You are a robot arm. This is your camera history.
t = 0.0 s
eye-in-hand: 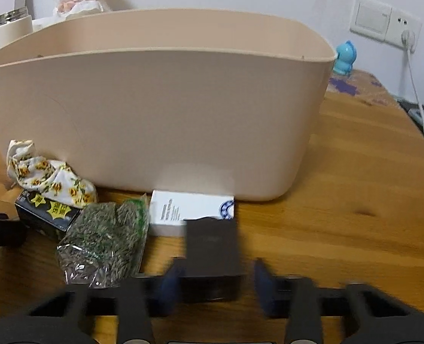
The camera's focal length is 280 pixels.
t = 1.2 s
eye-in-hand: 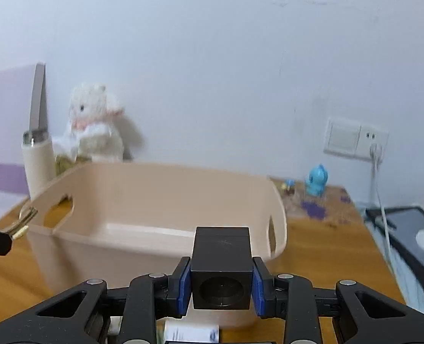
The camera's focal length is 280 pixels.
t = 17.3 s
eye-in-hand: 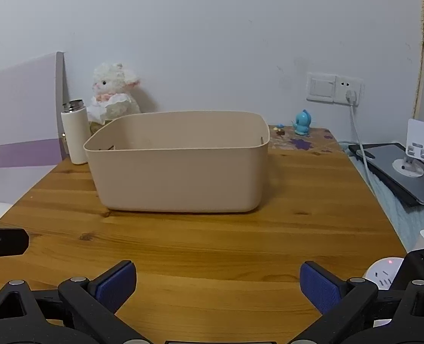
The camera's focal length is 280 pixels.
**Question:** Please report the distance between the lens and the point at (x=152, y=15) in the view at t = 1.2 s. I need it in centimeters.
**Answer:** 61.0

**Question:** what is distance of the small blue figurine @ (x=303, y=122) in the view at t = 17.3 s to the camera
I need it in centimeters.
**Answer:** 75.9

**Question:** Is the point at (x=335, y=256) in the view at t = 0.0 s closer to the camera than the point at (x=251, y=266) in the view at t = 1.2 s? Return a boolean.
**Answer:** false

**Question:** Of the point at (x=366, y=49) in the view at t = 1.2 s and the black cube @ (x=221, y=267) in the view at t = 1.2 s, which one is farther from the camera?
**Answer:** point at (x=366, y=49) in the view at t = 1.2 s

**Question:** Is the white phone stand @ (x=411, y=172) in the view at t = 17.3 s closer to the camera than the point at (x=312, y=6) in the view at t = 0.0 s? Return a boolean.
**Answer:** false

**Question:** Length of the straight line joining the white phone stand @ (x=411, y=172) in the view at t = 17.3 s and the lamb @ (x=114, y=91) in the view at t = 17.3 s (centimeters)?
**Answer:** 85.6

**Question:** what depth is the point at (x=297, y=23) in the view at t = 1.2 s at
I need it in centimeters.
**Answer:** 57.4

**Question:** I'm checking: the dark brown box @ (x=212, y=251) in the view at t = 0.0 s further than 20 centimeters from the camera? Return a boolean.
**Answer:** false

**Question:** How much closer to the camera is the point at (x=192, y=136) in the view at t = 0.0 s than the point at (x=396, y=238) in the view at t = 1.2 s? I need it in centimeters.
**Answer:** 36.1

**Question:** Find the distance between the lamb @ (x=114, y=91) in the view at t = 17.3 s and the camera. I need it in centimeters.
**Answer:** 75.7

